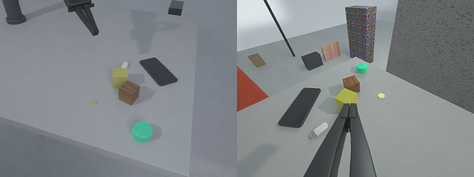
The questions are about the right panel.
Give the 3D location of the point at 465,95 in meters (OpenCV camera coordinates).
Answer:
(0.583, 0.035, 0.528)

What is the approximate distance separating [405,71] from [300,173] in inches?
30.31

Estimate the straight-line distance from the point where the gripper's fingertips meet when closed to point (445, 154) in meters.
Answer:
0.228

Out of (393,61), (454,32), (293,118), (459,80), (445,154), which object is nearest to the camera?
(445,154)

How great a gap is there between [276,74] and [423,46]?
8.050 ft

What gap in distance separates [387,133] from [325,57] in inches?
88.32

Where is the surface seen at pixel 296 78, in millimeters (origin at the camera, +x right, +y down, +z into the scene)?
(-1115, -187, 1872)

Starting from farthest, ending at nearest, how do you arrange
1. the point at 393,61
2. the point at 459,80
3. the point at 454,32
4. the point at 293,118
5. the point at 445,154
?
1. the point at 393,61
2. the point at 459,80
3. the point at 454,32
4. the point at 293,118
5. the point at 445,154

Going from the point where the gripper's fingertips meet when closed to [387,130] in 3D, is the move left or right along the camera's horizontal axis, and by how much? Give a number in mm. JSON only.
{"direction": "right", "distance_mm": 86}

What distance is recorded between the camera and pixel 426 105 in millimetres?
290

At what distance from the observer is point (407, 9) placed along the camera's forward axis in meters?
0.535

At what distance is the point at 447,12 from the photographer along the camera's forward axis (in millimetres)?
434

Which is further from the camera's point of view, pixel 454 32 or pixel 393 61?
pixel 393 61

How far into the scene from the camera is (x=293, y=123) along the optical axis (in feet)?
0.878

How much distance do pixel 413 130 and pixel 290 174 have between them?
11.08 inches

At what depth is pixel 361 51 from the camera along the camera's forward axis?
1.928 metres

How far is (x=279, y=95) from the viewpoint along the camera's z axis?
0.359 meters

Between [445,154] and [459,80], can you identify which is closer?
[445,154]

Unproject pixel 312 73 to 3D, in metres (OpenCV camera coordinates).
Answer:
(-0.849, -0.295, 1.958)

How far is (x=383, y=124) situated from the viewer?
258 millimetres

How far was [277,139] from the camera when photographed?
0.816ft

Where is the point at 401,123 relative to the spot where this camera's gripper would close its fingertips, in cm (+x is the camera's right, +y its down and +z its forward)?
(12.4, 6.1, 11.6)

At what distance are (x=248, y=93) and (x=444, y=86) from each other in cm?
184.3

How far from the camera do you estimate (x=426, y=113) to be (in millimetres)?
271

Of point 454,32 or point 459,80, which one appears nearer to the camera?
point 454,32

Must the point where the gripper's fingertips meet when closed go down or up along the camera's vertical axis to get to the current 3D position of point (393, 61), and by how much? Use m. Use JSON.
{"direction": "up", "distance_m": 0.241}

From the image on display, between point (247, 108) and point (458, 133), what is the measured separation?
23.60 inches
